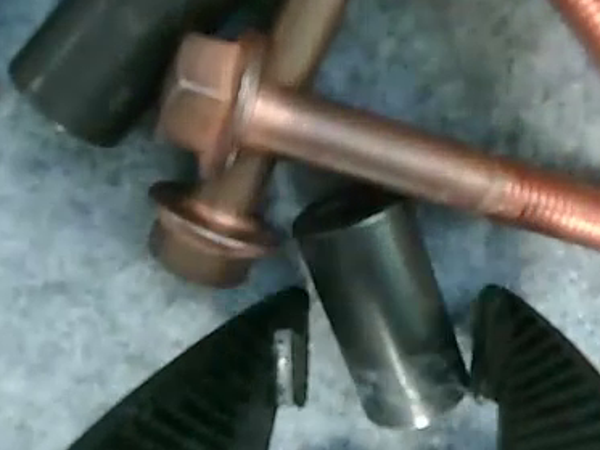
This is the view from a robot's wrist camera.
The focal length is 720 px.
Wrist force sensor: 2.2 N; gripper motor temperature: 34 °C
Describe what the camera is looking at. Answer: Two flanged bolts lie crossed on a mottled surface, with smooth metal cylinders near them. Part of another threaded piece shows at the upper right corner. Two ribbed gripper fingers reach in from the bottom, on either side of one of the cylinders.
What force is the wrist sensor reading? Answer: The wrist force sensor is reading 2.2 N.
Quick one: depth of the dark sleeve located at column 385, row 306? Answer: About 10.8 cm.
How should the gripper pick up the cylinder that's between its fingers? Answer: Close the fingers evenly on its smooth sides and lift it slowly, keeping clear of the bolts lying close by.
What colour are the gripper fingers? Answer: Black
